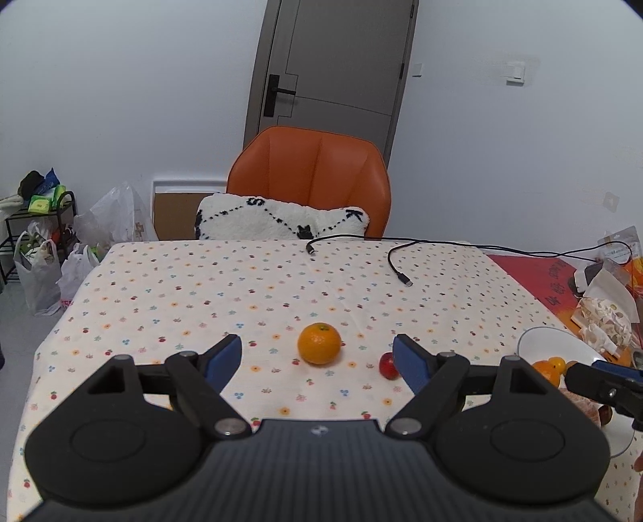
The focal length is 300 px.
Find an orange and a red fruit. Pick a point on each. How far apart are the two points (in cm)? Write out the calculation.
Orange: at (320, 341), depth ≈ 25.4 cm
Red fruit: at (387, 374), depth ≈ 25.9 cm
Difference in the image plane ≈ 7.1 cm
Depth difference = 25.9 - 25.4 = 0.5 cm
Distance = √(difference in the image plane² + depth difference²) = √(7.1² + 0.5²) = 7.1 cm
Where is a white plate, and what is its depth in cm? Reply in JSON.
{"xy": [541, 343], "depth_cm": 29.3}
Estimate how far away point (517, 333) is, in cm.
35.3
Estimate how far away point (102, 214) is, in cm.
114.6
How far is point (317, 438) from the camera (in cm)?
5.6
